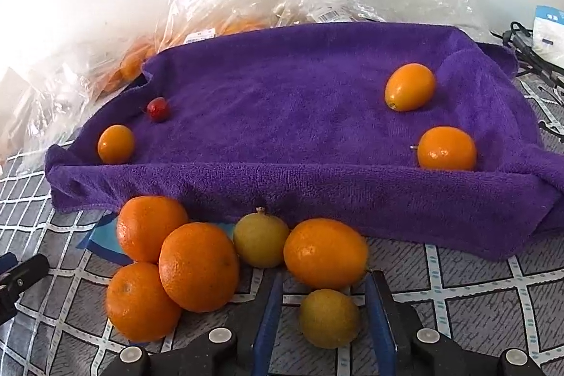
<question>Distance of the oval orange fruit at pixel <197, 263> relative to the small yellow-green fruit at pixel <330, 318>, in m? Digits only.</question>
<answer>0.057</answer>
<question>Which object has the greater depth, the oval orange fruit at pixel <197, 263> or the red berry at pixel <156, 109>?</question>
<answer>red berry</answer>
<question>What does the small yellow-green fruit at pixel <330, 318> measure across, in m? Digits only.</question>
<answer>0.024</answer>
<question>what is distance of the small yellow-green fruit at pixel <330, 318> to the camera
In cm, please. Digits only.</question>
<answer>10.7</answer>
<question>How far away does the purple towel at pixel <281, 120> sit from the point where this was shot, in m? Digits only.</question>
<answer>0.211</answer>
